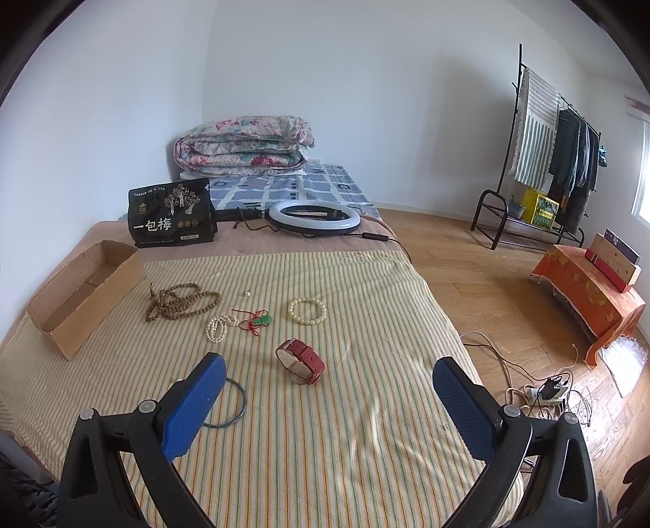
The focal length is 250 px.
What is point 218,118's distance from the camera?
133.4 centimetres

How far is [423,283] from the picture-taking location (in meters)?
0.486

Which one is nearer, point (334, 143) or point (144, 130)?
point (144, 130)

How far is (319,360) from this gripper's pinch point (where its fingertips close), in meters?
0.148

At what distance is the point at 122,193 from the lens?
0.708m

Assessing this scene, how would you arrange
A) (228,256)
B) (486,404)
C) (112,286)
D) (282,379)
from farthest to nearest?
(228,256) > (112,286) > (282,379) > (486,404)

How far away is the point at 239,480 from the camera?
0.584ft

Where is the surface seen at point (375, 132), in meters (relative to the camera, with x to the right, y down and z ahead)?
(0.342, -1.060, 1.517)

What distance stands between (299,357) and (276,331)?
101 millimetres

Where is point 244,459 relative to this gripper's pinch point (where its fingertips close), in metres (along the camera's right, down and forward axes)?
(-0.085, 0.145, 0.069)

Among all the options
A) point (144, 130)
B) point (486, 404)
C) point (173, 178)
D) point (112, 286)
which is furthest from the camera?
point (173, 178)

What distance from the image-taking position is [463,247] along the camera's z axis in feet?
4.842

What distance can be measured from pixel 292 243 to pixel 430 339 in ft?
1.207

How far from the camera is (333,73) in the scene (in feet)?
4.069

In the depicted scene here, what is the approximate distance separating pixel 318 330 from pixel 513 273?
1.514m

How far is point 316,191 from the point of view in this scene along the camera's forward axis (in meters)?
1.001

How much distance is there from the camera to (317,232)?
0.595 metres

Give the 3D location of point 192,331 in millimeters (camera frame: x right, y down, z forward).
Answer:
(-198, 72, 326)

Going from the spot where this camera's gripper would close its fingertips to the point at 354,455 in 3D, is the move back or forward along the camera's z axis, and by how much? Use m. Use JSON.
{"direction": "forward", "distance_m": 0.087}

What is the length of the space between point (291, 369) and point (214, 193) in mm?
862

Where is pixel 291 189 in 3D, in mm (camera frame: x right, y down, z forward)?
(-153, -398, 1011)

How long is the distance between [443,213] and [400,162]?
0.606 metres

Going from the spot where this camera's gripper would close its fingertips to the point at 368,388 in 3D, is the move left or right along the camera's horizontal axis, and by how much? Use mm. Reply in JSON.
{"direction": "right", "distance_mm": 50}

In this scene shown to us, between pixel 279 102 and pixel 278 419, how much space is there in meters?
1.760

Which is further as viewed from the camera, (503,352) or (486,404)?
(503,352)

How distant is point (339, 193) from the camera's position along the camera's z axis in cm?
103.0

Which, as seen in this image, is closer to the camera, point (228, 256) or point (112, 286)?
point (112, 286)
